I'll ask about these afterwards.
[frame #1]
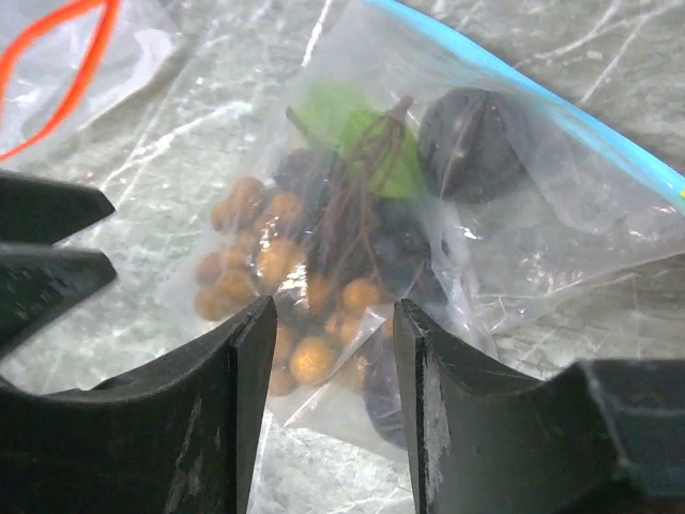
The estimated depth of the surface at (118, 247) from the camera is 37.0 cm.
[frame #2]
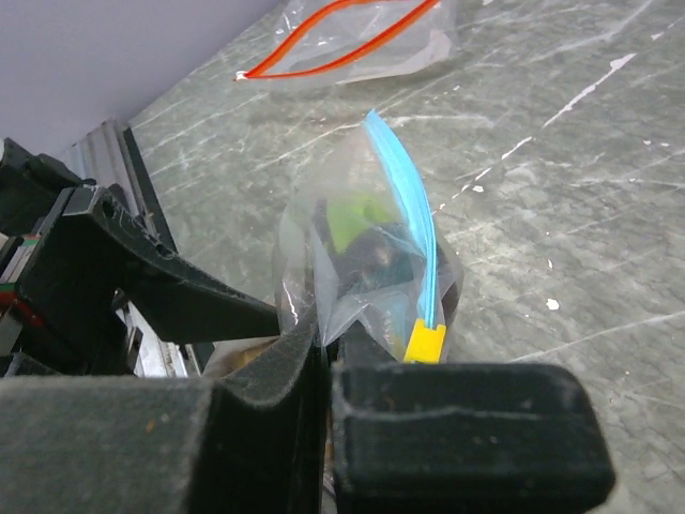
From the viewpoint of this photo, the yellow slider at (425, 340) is 10.9 cm away.
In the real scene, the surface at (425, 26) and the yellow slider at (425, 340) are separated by 37.0 cm, point to point.
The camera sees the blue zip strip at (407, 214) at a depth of 15.6 cm.
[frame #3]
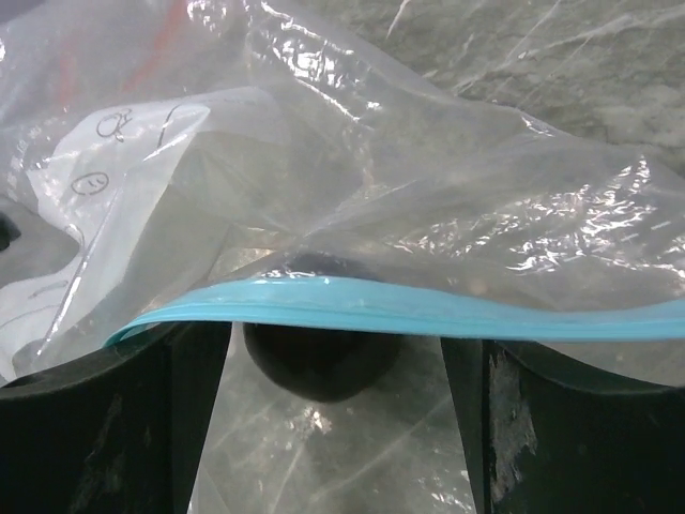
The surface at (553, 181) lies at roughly 17.0 cm from the camera.
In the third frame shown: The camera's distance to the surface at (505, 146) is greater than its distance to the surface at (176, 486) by 8.3 cm.
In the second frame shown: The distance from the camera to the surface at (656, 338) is 23.9 cm.
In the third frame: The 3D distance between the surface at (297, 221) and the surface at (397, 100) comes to 8.4 cm.
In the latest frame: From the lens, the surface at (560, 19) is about 18.9 cm away.
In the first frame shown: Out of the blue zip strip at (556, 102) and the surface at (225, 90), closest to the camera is the blue zip strip at (556, 102).
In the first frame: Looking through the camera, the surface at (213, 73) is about 36.3 cm away.
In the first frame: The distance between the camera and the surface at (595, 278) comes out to 23.1 cm.
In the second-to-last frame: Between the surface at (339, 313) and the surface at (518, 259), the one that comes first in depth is the surface at (339, 313).
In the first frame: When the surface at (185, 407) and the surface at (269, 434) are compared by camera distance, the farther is the surface at (269, 434).
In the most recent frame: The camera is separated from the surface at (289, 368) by 16.5 cm.
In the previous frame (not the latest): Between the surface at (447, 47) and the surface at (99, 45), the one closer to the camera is the surface at (447, 47).
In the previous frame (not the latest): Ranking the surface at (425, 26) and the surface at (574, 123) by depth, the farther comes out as the surface at (425, 26).
